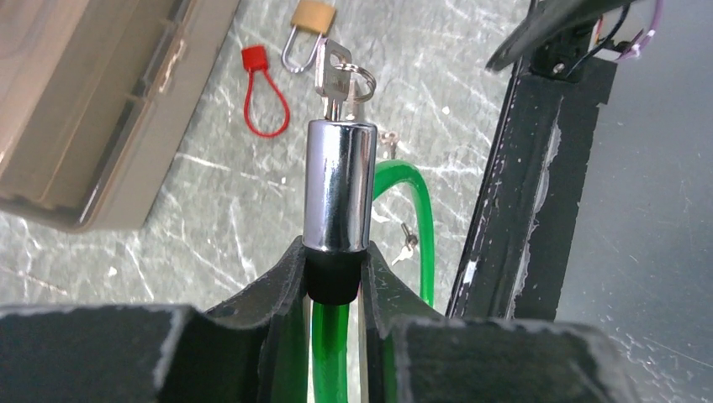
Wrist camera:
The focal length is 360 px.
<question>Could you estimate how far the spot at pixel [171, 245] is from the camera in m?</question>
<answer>0.486 m.</answer>
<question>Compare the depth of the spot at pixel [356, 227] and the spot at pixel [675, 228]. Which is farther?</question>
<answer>The spot at pixel [675, 228].</answer>
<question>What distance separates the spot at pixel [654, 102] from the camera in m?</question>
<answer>0.489 m.</answer>
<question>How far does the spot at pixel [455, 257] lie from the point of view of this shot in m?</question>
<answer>0.466 m.</answer>
